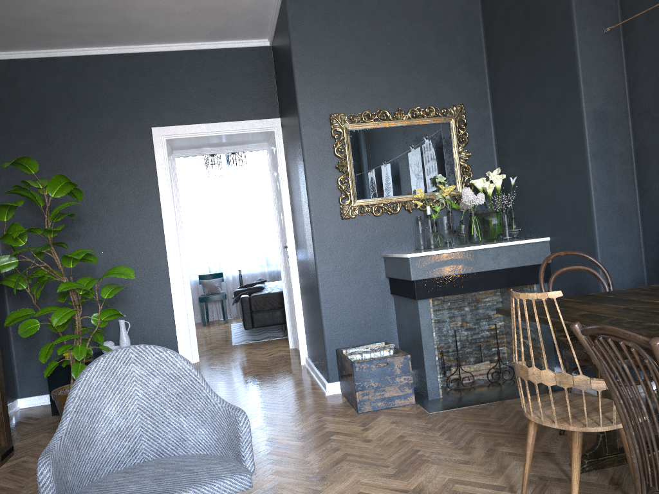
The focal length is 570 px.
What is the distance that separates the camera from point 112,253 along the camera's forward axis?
4.99m

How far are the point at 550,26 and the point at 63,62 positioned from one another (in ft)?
12.8

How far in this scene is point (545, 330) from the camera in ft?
12.7

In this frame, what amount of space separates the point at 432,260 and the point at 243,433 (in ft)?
6.86

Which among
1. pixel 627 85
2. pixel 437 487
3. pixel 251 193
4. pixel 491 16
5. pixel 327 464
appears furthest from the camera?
pixel 251 193

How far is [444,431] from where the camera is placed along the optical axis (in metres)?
3.14

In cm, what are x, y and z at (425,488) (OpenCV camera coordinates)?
(42, 101, 247)

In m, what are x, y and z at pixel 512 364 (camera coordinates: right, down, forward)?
(1.38, 0.82, 4.30)

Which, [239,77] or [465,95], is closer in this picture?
[465,95]

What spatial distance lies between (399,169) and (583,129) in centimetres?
133

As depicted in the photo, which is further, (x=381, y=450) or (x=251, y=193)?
(x=251, y=193)

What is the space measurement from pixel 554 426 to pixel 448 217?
88.1 inches

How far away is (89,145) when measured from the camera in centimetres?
494

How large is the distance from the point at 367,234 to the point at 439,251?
2.33 ft

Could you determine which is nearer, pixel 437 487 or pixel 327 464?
pixel 437 487

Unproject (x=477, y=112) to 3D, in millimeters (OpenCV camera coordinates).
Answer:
(1136, -1102, 4370)

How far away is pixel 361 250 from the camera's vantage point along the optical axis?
4216 mm

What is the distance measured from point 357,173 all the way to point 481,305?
4.51ft

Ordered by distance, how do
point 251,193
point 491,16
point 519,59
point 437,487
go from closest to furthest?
point 437,487 → point 519,59 → point 491,16 → point 251,193

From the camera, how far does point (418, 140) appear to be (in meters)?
4.26

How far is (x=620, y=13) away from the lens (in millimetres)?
3349

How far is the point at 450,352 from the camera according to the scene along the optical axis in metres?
4.30

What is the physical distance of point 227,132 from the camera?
5133 mm
